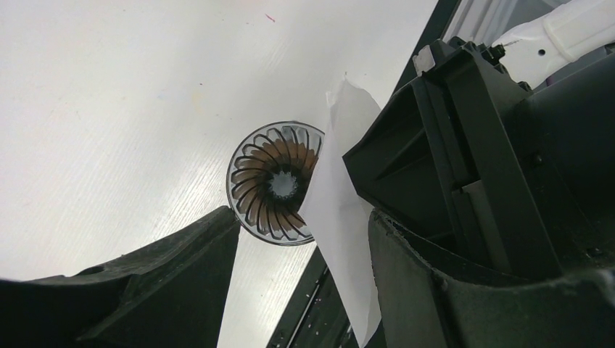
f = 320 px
Say which of the filter and the dripper is closer to the gripper's fingertips.
=> The filter is nearer.
